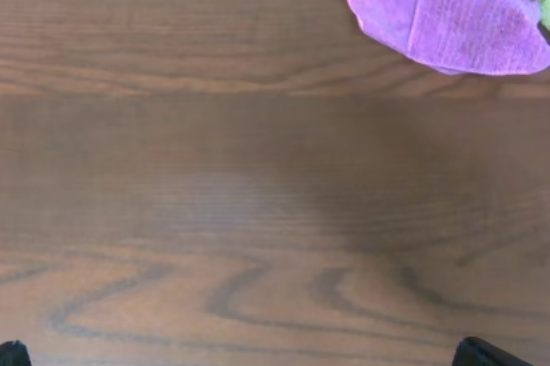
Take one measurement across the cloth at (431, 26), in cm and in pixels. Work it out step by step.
Real span ≈ 16.1 cm
Endpoints: (361, 26), (535, 26)
Apparent span = 535 - 361 = 174 px
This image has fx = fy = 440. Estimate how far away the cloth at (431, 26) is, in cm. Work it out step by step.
Distance = focal length · real span / apparent span = 440 · 16.1 / 174 = 40.7 cm
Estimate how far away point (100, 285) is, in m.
0.380
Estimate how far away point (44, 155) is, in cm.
41.8
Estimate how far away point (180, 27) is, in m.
0.471
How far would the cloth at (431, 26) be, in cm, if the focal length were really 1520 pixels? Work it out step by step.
Distance = focal length · real span / apparent span = 1520 · 16.1 / 174 = 140.6 cm
